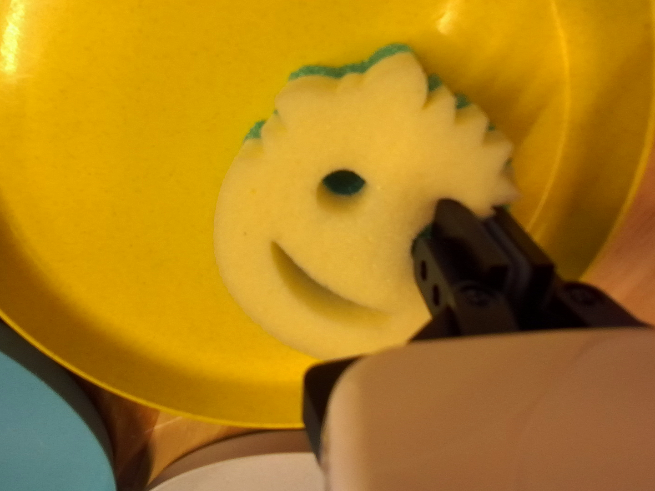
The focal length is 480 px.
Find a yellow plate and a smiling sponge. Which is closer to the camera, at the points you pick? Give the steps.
Yellow plate: pixel (74, 104), depth ≈ 17.5 cm
Smiling sponge: pixel (371, 145), depth ≈ 13.9 cm
Compare the depths: 13.9 < 17.5
Closer to the camera: smiling sponge
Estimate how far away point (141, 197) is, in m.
0.194
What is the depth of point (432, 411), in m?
0.068
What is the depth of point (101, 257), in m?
0.210
